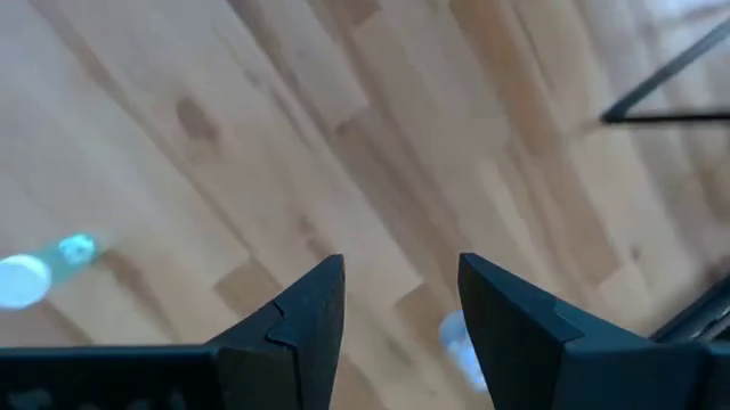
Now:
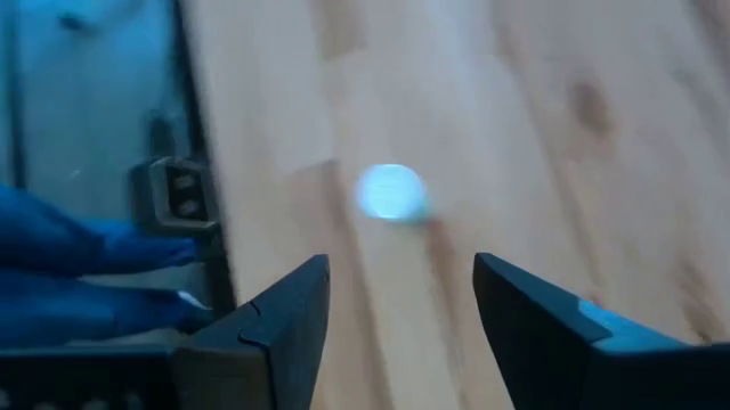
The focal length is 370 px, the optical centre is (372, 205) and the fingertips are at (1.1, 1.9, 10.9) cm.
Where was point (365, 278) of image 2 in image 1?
[74, 321]
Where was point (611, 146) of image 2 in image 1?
[224, 150]
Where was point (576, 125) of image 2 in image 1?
[187, 138]
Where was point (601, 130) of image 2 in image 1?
[211, 138]
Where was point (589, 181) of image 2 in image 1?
[218, 181]
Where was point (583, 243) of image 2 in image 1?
[234, 227]
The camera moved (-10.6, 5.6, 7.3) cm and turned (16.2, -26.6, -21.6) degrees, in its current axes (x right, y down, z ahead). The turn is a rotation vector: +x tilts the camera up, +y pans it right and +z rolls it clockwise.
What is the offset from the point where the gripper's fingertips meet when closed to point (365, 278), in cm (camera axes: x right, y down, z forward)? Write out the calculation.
Same point in image 1: (74, 321)
Lens distortion: small
Without the rotation = (74, 321) rotated by (-16.2, 26.6, 21.6) degrees = (243, 328)
Disparity in x = 243 - 365 = -122 px
Pixels from centre = 243 - 372 = -129 px
Depth = (focal length * move right - pixels from centre * move ahead) / disparity = (370 * (-10.6) - (-129) * 7.3) / (-122) = (-3922 - (-941.7)) / (-122) = -2980.3 / (-122) = 24.4 cm
Right of the camera = (x - centre x) * depth / focal length = (365 - 372) * 24.4 / 370 = -0.5 cm
Down from the camera = (y - centre y) * depth / focal length = (278 - 205) * 24.4 / 370 = 4.8 cm
Offset = (right, down, depth) - fingertips = (-0.5, 4.8, 24.4) - (1.1, 1.9, 10.9) = (-1.6, 2.9, 13.5) cm
Between the fingers? no
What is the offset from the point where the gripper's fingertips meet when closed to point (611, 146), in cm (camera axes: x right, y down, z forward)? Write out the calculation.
Same point in image 1: (224, 150)
Lens distortion: small
Without the rotation = (224, 150) rotated by (-16.2, 26.6, 21.6) degrees = (410, 239)
Disparity in x = 410 - 611 = -201 px
Pixels from centre = 410 - 372 = 38 px
Depth = (focal length * move right - pixels from centre * move ahead) / disparity = (370 * (-10.6) - 38 * 7.3) / (-201) = (-3922 - 277.4) / (-201) = -4199.4 / (-201) = 20.9 cm
Right of the camera = (x - centre x) * depth / focal length = (611 - 372) * 20.9 / 370 = 13.5 cm
Down from the camera = (y - centre y) * depth / focal length = (146 - 205) * 20.9 / 370 = -3.3 cm
Offset = (right, down, depth) - fingertips = (13.5, -3.3, 20.9) - (1.1, 1.9, 10.9) = (12.4, -5.2, 10.0) cm
Between the fingers? no
